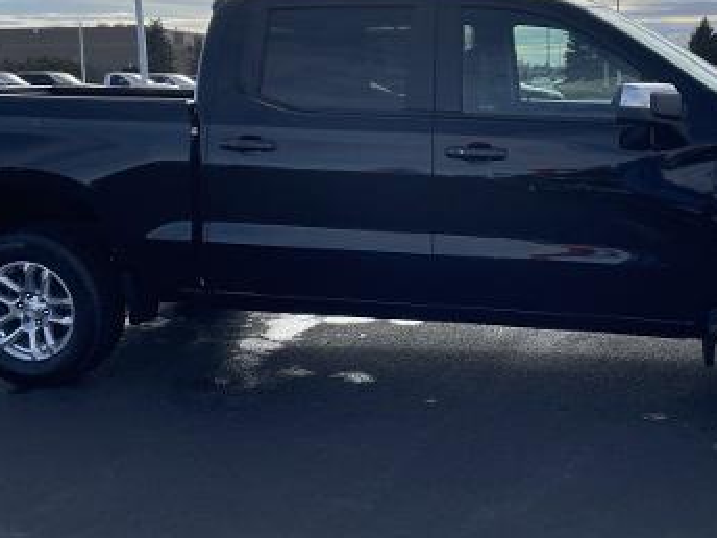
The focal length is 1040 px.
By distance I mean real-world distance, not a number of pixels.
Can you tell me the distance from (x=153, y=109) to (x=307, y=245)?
1.05 m

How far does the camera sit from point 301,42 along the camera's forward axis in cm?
521

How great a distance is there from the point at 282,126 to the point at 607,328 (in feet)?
6.14

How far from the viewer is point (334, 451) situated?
15.3 ft

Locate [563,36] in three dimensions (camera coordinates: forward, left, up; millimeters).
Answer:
(4823, -972, 1103)

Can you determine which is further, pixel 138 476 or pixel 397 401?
pixel 397 401

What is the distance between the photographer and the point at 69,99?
553cm

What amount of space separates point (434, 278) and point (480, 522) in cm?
146

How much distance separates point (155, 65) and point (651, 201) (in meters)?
78.2

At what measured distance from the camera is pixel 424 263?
5.05 m

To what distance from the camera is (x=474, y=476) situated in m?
4.33

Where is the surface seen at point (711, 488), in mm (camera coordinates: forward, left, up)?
(4113, -1416, -884)

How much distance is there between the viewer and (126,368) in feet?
20.1

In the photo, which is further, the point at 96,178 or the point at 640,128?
the point at 96,178

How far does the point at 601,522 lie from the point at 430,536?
644 millimetres

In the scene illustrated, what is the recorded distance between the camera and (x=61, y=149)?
5.50 meters

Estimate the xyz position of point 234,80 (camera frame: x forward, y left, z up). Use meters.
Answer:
(5.26, 0.62, 0.95)

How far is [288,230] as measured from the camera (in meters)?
5.24

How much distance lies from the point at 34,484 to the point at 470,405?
202 centimetres

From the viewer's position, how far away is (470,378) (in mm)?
5651
